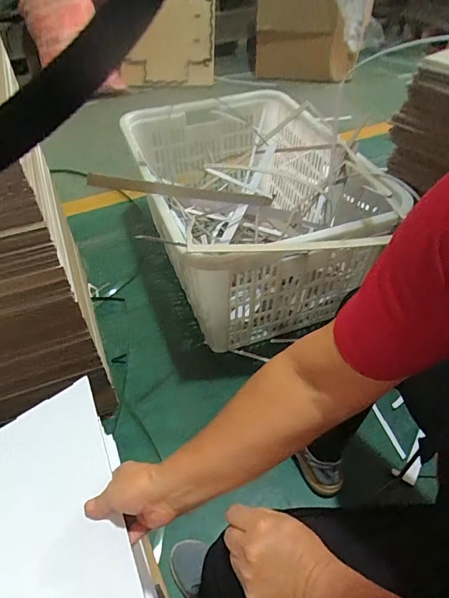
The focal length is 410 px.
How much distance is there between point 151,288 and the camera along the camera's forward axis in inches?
53.08

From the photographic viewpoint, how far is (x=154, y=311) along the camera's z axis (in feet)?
4.25

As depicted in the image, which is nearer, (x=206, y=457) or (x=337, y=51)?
(x=206, y=457)

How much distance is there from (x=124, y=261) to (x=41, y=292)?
2.591 ft

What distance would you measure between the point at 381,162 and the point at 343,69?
614mm

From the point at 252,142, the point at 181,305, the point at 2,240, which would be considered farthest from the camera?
the point at 252,142

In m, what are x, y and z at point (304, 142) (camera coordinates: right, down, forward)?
(0.241, -0.473, 1.251)

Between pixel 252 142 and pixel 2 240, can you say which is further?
pixel 252 142

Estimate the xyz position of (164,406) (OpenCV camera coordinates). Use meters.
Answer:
(-0.155, 0.281, 1.073)

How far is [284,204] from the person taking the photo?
145.5cm

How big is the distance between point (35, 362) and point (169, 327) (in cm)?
47.9

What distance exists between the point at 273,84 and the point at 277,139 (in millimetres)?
1043

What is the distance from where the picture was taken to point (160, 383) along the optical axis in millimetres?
1125

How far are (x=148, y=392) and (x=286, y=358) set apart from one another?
2.555 feet

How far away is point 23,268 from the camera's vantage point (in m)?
0.66

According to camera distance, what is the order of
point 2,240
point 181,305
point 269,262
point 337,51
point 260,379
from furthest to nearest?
point 337,51 > point 181,305 > point 269,262 > point 2,240 > point 260,379

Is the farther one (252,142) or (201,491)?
(252,142)

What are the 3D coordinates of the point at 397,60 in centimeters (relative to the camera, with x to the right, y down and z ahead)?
(88.9, -122.9, 212.5)

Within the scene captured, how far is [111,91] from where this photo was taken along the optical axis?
2398 mm

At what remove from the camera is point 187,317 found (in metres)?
1.28

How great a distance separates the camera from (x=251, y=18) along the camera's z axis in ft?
8.07

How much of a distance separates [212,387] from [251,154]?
740mm

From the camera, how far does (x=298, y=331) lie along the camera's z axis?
1223 millimetres
